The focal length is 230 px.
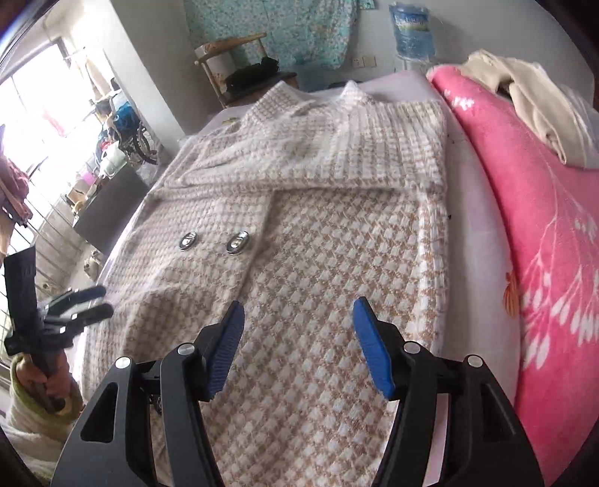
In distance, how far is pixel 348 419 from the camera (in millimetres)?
115

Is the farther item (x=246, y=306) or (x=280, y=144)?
(x=280, y=144)

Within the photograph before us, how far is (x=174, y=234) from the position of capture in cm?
25.8

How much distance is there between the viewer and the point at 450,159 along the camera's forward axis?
7.71 inches

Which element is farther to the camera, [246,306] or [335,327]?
[246,306]

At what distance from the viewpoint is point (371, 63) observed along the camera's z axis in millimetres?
1198

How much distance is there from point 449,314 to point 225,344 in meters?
0.14

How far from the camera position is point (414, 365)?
0.06m

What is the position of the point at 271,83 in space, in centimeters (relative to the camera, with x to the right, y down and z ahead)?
(-12.7, -82.3, 93.7)

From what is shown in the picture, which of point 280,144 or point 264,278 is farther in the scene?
point 280,144

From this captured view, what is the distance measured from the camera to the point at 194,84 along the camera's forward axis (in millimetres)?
1248

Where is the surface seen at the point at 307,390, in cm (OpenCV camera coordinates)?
(0.7, 9.5, 13.4)

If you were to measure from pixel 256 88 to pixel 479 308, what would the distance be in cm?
119.9

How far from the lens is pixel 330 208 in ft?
0.70

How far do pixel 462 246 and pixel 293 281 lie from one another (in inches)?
5.48

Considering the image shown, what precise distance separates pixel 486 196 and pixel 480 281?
0.301 ft

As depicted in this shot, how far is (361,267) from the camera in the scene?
170mm
